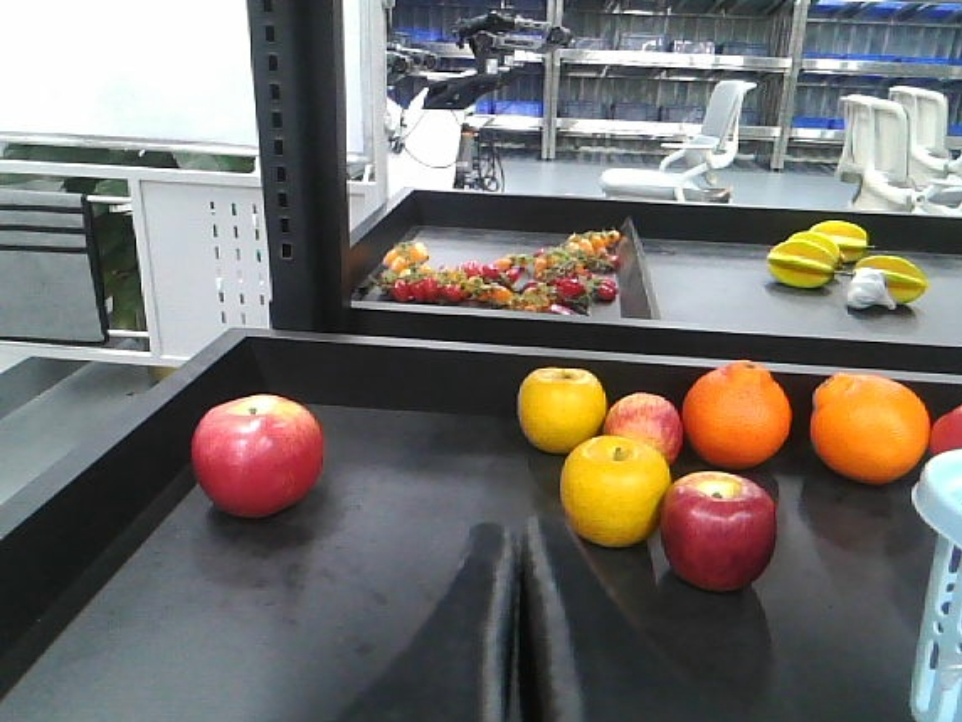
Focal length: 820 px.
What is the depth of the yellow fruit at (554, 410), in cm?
74.4
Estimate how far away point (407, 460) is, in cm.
74.0
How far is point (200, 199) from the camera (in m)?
1.53
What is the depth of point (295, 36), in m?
0.75
